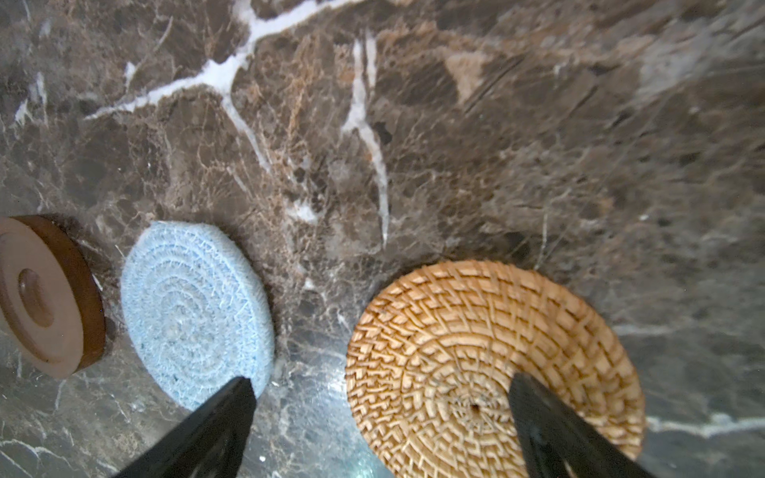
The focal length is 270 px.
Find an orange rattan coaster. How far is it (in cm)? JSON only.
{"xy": [466, 322], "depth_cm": 9.8}
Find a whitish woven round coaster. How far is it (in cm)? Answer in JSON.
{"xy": [195, 302], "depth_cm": 14.0}
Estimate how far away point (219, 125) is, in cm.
12.3
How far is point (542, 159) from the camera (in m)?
0.087
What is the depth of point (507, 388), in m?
0.099
